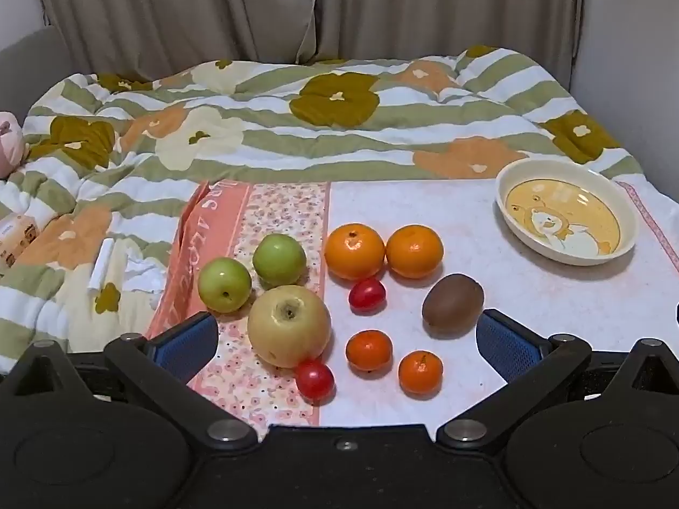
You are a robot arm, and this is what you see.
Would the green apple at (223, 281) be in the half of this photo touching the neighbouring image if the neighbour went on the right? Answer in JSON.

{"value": "no"}

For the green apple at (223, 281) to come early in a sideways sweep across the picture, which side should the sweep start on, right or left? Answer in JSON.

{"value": "left"}

